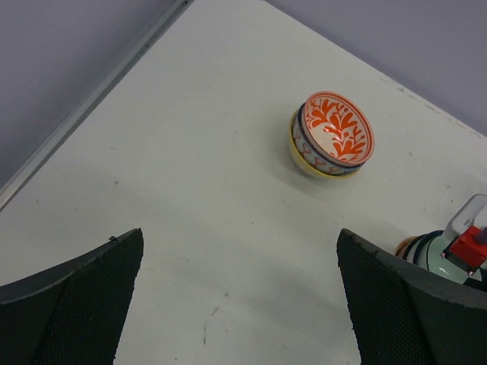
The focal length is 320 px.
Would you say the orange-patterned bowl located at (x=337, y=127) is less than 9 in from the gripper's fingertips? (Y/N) N
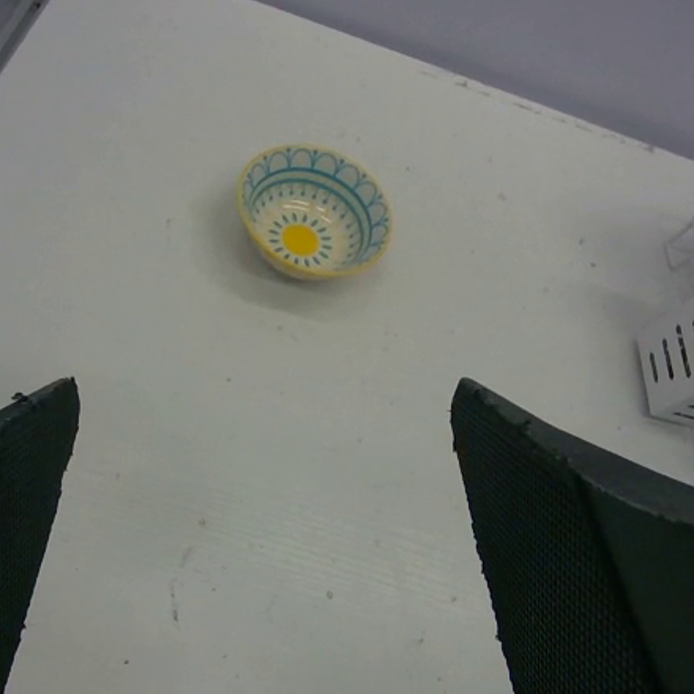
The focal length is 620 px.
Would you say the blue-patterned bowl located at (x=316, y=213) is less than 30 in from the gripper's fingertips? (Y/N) Y
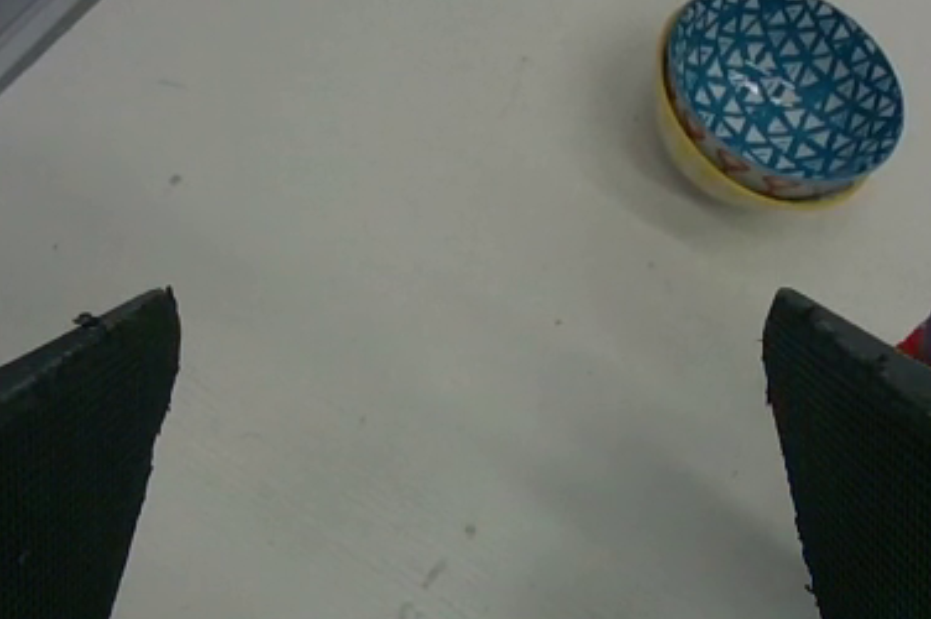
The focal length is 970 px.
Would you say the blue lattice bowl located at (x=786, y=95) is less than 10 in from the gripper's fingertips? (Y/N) N
